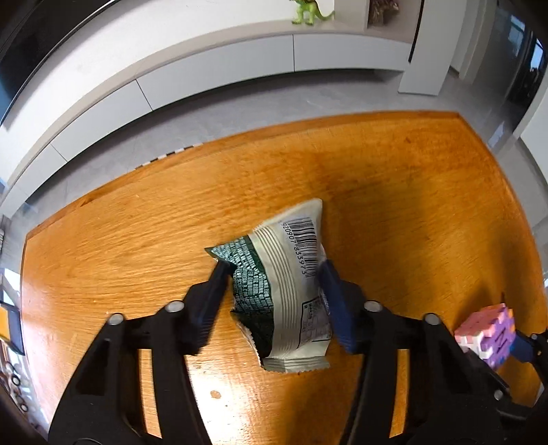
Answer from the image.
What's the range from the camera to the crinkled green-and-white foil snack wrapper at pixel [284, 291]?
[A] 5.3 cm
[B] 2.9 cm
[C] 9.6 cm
[C]
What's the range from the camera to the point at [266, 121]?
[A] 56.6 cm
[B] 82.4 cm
[B]
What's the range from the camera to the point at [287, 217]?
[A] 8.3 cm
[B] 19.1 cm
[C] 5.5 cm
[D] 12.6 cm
[D]
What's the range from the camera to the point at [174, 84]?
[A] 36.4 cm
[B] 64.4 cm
[B]
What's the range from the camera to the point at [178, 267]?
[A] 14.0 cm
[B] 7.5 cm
[A]
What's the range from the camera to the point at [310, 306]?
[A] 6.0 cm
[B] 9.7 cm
[B]
